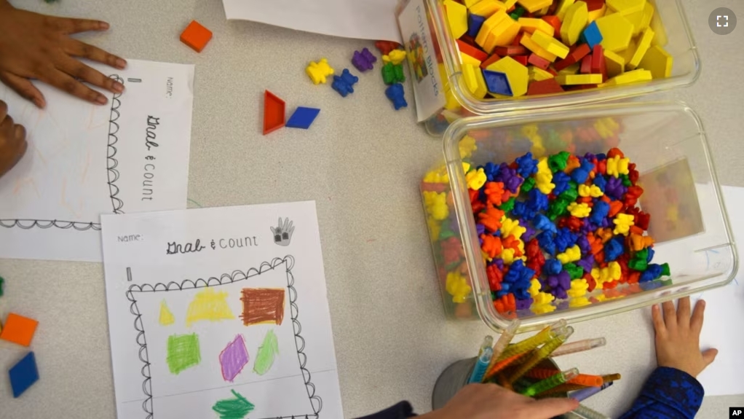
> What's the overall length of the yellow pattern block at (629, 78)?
about 48 mm
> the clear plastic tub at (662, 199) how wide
about 198 mm
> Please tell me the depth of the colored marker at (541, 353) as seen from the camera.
about 609 mm
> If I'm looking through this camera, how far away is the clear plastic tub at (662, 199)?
about 779 mm
